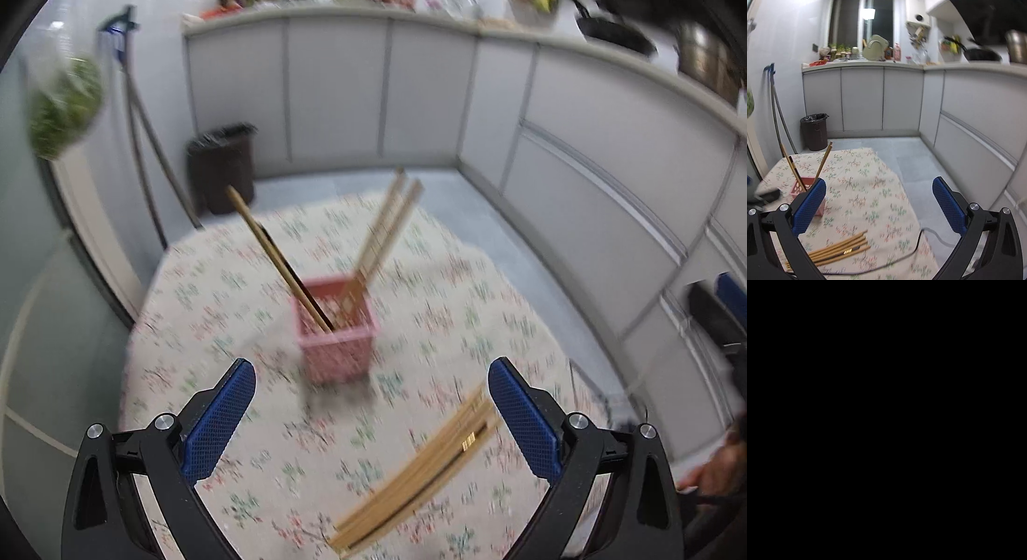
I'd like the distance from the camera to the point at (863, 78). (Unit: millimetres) 1134
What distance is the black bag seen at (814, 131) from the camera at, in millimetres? 1035
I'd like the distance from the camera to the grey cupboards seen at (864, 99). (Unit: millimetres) 1225
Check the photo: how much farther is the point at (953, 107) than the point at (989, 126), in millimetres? 301
